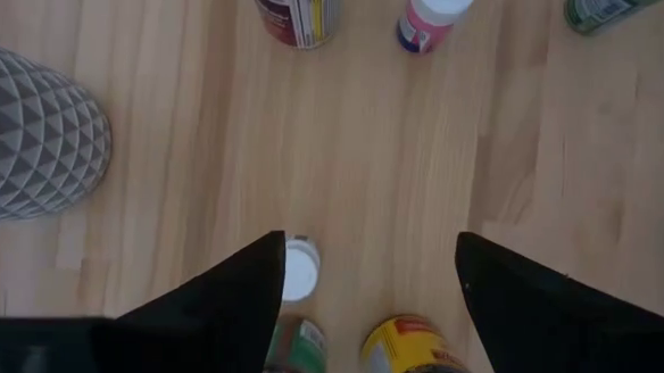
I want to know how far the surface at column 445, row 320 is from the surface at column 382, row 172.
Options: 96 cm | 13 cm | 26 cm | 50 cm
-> 13 cm
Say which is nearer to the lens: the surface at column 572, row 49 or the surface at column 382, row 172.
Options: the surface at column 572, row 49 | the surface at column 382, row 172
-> the surface at column 382, row 172
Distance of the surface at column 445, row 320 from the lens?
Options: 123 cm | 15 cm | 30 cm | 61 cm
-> 30 cm
